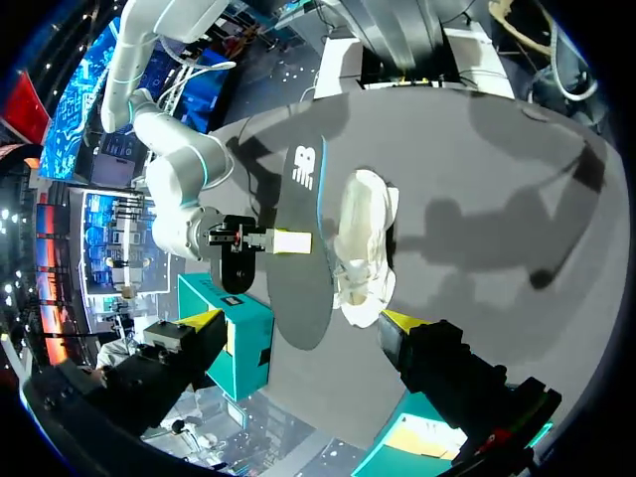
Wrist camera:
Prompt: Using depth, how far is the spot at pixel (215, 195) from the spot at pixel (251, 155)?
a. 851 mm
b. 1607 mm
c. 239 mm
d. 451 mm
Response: c. 239 mm

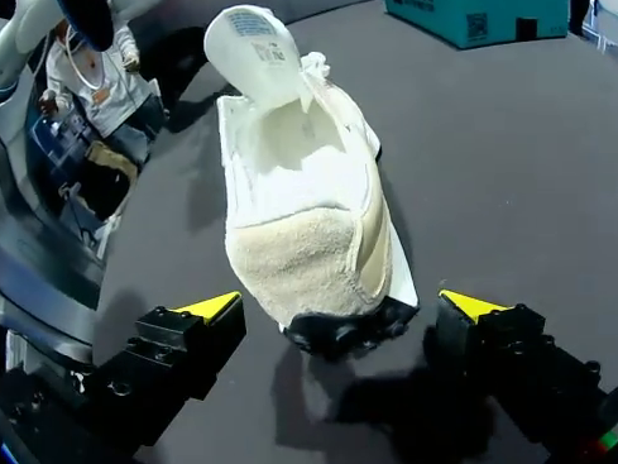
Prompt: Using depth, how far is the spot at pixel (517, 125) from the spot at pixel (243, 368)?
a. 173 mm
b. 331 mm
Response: b. 331 mm

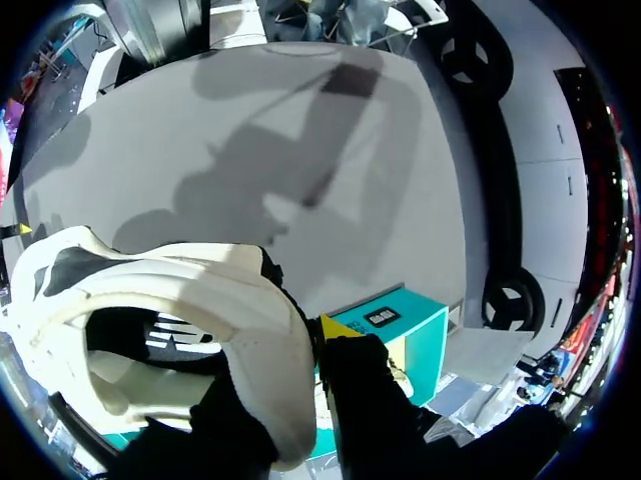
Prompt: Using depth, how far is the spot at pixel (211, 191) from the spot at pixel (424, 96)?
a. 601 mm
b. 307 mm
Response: a. 601 mm

